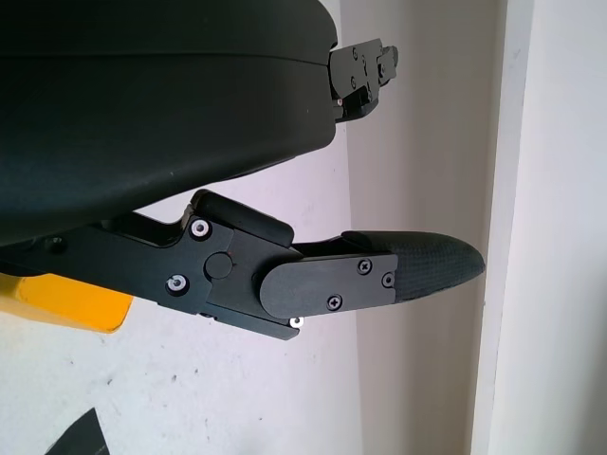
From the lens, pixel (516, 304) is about 506 mm away.
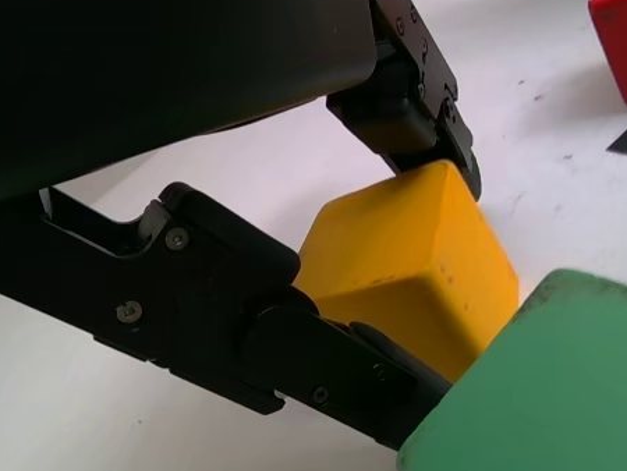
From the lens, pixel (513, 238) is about 187 mm away.
